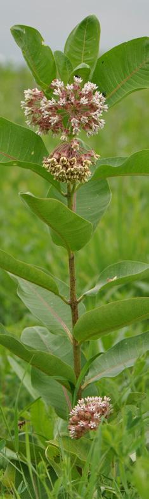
Prompt: Is the top flower cluster @ (x=66, y=108)'s width under 6 cm?
Response: no

Prompt: I'd like to know the width of the lower flower cluster @ (x=70, y=162). Give it in centimeters.
Response: roughly 5.4 cm

Prompt: How much distance separates the camera from the lower flower cluster @ (x=70, y=162) (centimeters)?
Response: roughly 104.6 cm

